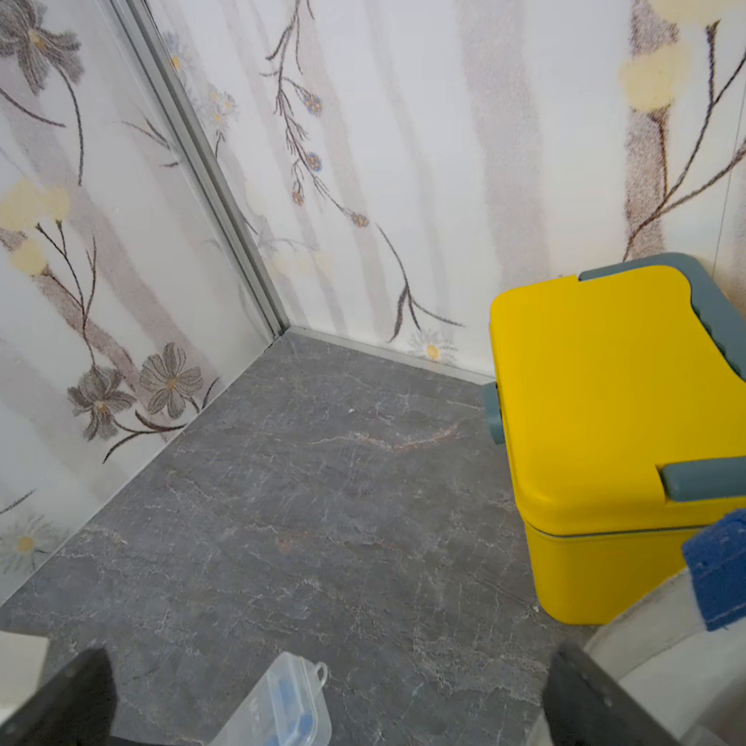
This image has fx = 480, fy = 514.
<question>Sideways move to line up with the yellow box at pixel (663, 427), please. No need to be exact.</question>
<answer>Right 8 inches.</answer>
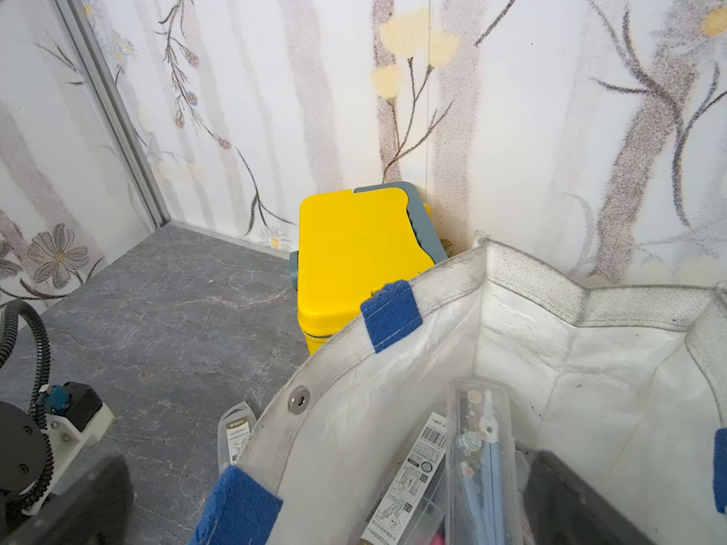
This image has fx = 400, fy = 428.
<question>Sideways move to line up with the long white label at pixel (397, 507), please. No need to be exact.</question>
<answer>Right 2 inches.</answer>
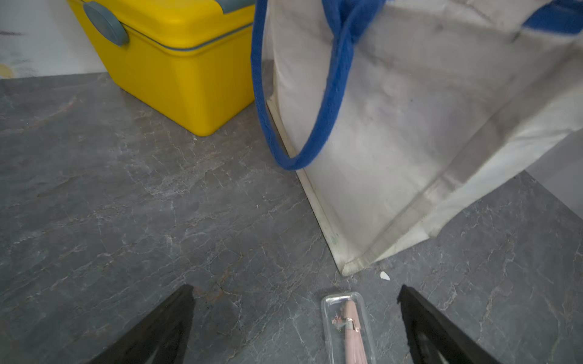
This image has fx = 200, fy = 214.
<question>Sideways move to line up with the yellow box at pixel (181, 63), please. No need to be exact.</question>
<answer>Left 5 inches.</answer>
